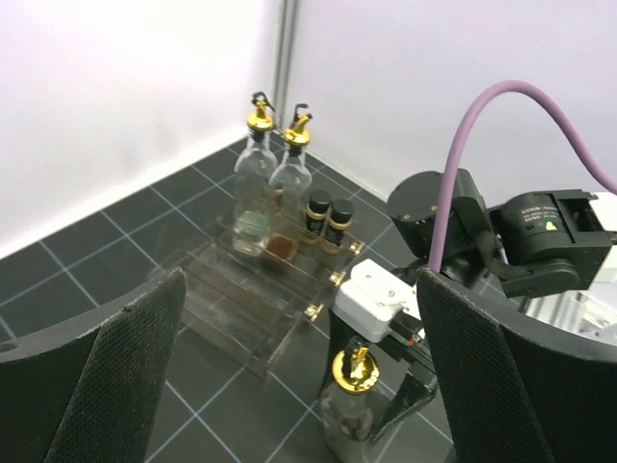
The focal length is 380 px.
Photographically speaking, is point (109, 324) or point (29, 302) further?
point (29, 302)

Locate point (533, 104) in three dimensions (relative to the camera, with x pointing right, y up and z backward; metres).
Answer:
(0.379, 0.217, -0.632)

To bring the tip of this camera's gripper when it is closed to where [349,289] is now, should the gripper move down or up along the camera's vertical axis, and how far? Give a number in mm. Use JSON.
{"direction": "down", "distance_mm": 20}

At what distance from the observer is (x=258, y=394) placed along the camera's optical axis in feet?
1.727

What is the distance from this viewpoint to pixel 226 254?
67.9 centimetres

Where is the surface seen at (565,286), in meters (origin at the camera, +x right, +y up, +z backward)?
(0.203, -0.042, -0.297)

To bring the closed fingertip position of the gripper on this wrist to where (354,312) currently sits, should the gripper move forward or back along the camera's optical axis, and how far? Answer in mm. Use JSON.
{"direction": "forward", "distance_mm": 110}

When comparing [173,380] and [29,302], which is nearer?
[173,380]

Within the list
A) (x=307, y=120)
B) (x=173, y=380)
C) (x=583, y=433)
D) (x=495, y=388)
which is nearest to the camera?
(x=583, y=433)

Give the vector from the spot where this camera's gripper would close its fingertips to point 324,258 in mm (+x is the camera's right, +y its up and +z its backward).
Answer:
(31, -27, -553)

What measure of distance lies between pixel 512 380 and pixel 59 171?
2.328 ft

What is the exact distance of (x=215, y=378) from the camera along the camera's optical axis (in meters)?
0.531

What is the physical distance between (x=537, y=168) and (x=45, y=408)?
0.781 m

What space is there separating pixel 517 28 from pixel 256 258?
56.7cm

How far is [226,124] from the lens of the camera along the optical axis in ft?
2.869

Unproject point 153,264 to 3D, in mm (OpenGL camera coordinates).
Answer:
(-264, -53, -640)

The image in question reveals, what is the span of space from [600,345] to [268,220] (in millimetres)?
554

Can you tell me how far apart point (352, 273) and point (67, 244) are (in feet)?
1.891

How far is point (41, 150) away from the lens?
57.3 cm

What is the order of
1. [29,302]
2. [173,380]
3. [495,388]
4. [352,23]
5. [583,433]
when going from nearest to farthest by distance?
[583,433]
[495,388]
[173,380]
[29,302]
[352,23]

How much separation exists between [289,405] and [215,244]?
31.0cm

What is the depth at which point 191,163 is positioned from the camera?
82.7cm

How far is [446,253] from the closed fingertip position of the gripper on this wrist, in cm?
19.0

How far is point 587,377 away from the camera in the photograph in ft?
0.202

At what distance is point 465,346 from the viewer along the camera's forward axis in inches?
4.24

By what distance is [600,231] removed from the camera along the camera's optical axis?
29.0cm

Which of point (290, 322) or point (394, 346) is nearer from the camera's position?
point (394, 346)
